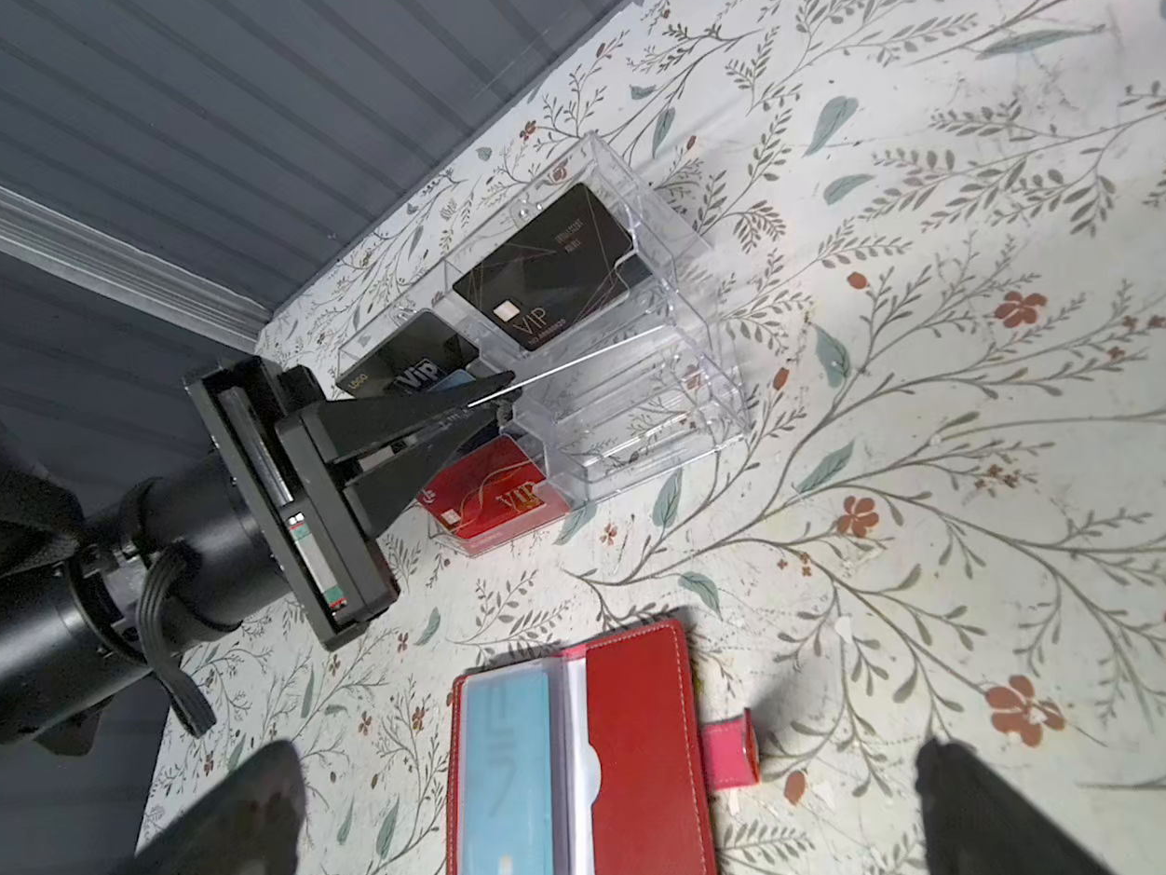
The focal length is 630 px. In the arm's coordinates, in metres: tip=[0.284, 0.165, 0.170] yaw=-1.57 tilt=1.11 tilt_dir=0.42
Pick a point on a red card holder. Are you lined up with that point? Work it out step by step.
Red card holder: pixel (650, 809)
Going straight down, the gripper lands at: (923, 774)
Gap right in the picture ≈ -0.105 m
Gap up in the picture ≈ -0.010 m
Picture right, in the arm's axes = (cos(yaw), sin(yaw)) = (cos(-1.57), sin(-1.57)) = (0.001, -1.000)
Picture up, in the arm's axes = (-sin(yaw), cos(yaw)) = (1.000, 0.001)
Move = gap right · picture right + gap up · picture up = -0.105 · (0.001, -1.000) + (-0.010) · (1.000, 0.001) = (-0.010, 0.105) m
Target = tip + move = (0.284, 0.165) + (-0.010, 0.105) = (0.274, 0.270) m
Distance to move = √((-0.010)² + 0.105²) = 0.105 m
Lined up (within 0.02 m)? 0.105 ≥ 0.02, so no
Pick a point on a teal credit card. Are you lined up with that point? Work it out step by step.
Teal credit card: pixel (508, 727)
Going straight down, the gripper lands at: (923, 774)
Gap right in the picture ≈ -0.184 m
Gap up in the picture ≈ 0.022 m
Picture right, in the arm's axes = (cos(yaw), sin(yaw)) = (cos(-1.57), sin(-1.57)) = (0.001, -1.000)
Picture up, in the arm's axes = (-sin(yaw), cos(yaw)) = (1.000, 0.001)
Move = gap right · picture right + gap up · picture up = -0.184 · (0.001, -1.000) + 0.022 · (1.000, 0.001) = (0.022, 0.184) m
Target = tip + move = (0.284, 0.165) + (0.022, 0.184) = (0.306, 0.349) m
Distance to move = √(0.022² + 0.184²) = 0.185 m
Lined up (within 0.02 m)? 0.185 ≥ 0.02, so no
